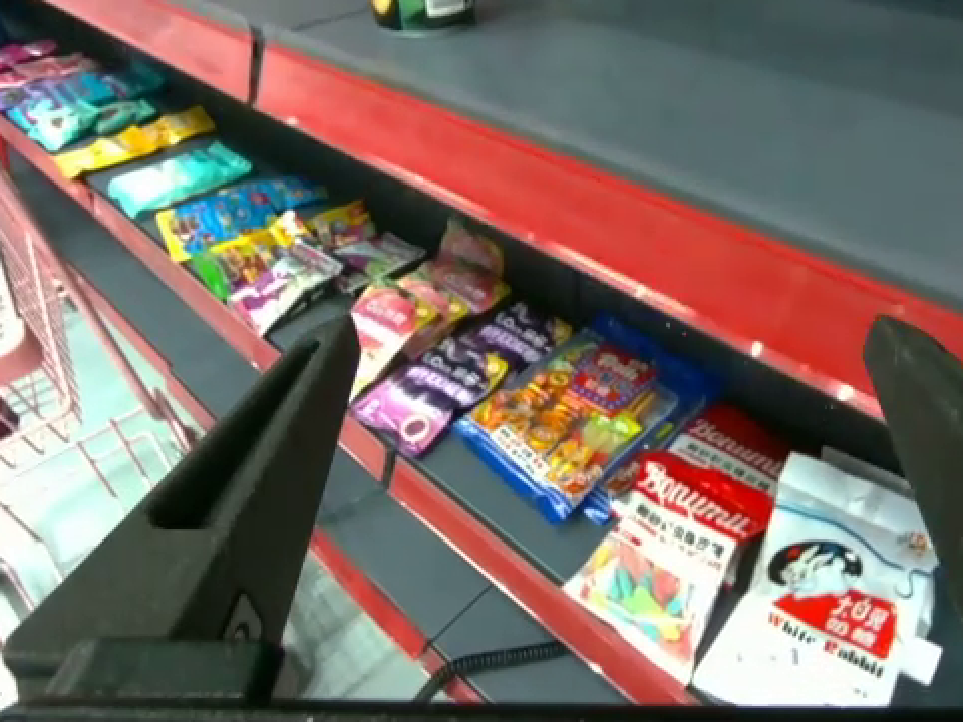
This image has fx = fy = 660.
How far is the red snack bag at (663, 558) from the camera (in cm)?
57.0
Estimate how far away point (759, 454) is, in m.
0.65
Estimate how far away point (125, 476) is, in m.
1.27
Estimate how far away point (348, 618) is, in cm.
106.7
